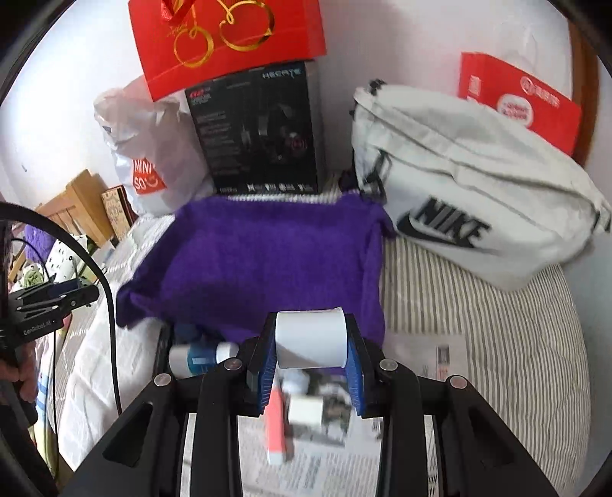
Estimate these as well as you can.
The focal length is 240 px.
The small white cylinder seen at 312,338 is it farther from camera than the purple towel seen at 268,256? Reply YES or NO. Answer: NO
Does the grey Nike bag seen at 478,214 or the pink tube seen at 276,432 sit farther from the camera? Answer: the grey Nike bag
How far away from the viewer does the white cube seen at 306,413 sit (inches)? Answer: about 6.6 inches
Where along the depth axis is the point at 461,262, counting from the camera (inches)? Answer: about 10.2 inches
